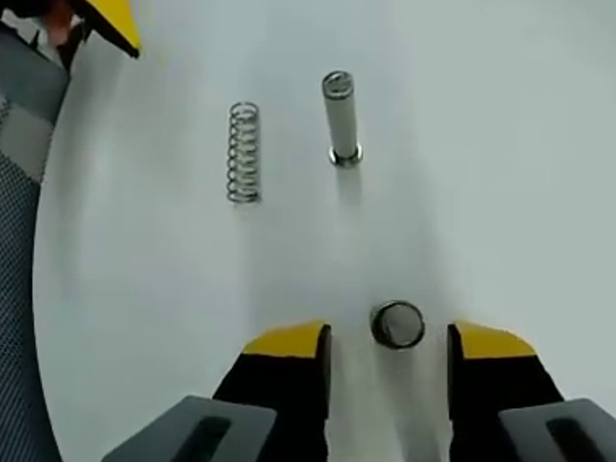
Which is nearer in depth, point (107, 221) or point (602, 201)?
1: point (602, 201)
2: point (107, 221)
1
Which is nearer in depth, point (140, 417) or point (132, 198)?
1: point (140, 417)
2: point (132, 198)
1
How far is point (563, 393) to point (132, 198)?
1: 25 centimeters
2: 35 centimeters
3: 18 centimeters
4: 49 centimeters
1
